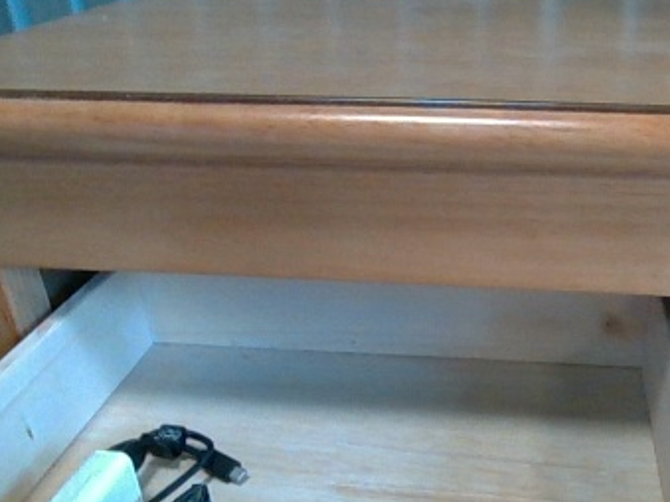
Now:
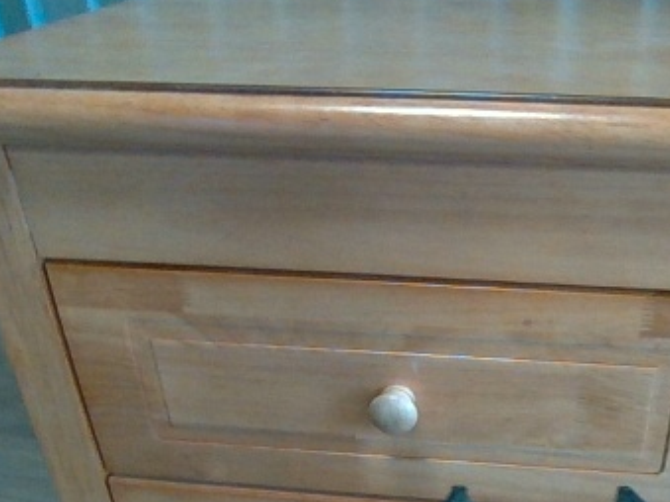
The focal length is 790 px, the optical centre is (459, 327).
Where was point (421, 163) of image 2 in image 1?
[370, 169]
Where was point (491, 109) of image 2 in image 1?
[435, 116]
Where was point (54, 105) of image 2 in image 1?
[4, 114]
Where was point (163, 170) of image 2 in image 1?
[115, 178]
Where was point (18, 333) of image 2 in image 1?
out of view
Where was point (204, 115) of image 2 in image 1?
[153, 123]
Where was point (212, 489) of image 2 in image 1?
hidden
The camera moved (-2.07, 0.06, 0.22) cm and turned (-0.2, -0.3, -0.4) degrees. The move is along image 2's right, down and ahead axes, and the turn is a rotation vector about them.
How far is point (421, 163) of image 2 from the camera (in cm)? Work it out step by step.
Match in image 1: (370, 169)
Lens distortion: small
Corrected for the turn = (370, 169) rotated by (0.2, 0.3, 0.4) degrees = (375, 166)
Parallax in x = 375 − 421 = -46 px
Pixels from centre = 375 − 459 = -84 px
Depth = (focal length × move right − pixels from centre × move ahead) / parallax = (790 × (-2.07) − (-84) × 0.22) / (-46) = (-1635.3 − (-18.48)) / (-46) = -1616.82 / (-46) = 35.1 cm
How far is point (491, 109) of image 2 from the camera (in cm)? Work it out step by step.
Match in image 1: (435, 116)
Lens distortion: small
Corrected for the turn = (435, 116) rotated by (0.2, 0.3, 0.4) degrees = (441, 113)
Parallax in x = 441 − 491 = -50 px
Pixels from centre = 441 − 459 = -18 px
Depth = (focal length × move right − pixels from centre × move ahead) / parallax = (790 × (-2.07) − (-18) × 0.22) / (-50) = (-1635.3 − (-3.96)) / (-50) = -1631.34 / (-50) = 32.6 cm
